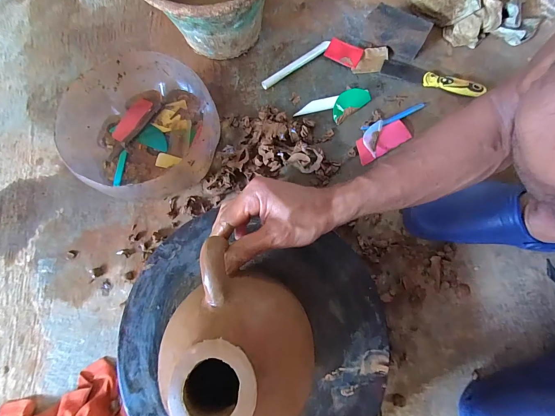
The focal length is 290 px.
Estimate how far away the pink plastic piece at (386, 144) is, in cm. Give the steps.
Edge pixels: (358, 154), (407, 126)
Real size ≈ 10.5 cm
Size in pixels = √((407 − 358)² + (154 − 126)²) = 56 px
Distance from the camera = focal length × real size / size in pixels = 290 × 10.5 / 56 = 54.4 cm
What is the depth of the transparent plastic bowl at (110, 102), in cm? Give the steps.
Edge pixels: (54, 126), (220, 126)
Real size ≈ 29.7 cm
Size in pixels = 220 − 54 = 166 px
Distance from the camera = focal length × real size / size in pixels = 290 × 29.7 / 166 = 51.9 cm
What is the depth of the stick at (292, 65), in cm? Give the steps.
Edge pixels: (261, 87), (330, 43)
Real size ≈ 16.7 cm
Size in pixels = √((330 − 261)² + (87 − 43)²) = 82 px
Distance from the camera = focal length × real size / size in pixels = 290 × 16.7 / 82 = 59.1 cm
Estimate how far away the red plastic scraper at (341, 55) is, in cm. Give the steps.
Edge pixels: (328, 45), (360, 60)
Real size ≈ 7.5 cm
Size in pixels = √((360 − 328)² + (60 − 45)²) = 35 px
Distance from the camera = focal length × real size / size in pixels = 290 × 7.5 / 35 = 62.1 cm
